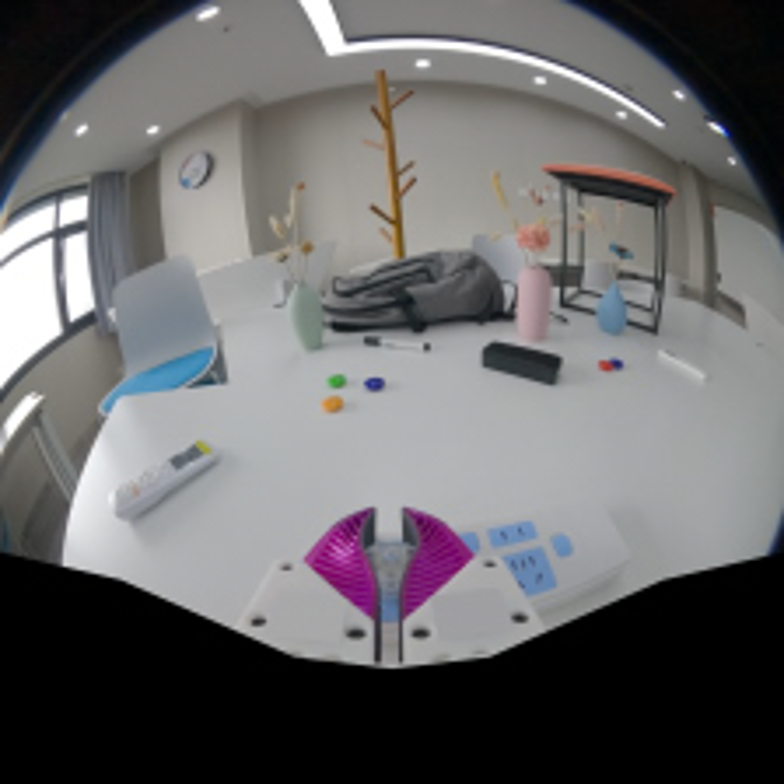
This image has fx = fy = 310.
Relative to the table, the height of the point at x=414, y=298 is 3.0 in.
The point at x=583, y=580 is 1.2 in above the table.
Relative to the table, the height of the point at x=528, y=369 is 0.7 in.
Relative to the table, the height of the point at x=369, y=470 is 0.0 in.
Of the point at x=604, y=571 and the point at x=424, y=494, the point at x=604, y=571 is higher.
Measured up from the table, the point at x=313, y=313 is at 3.1 in.
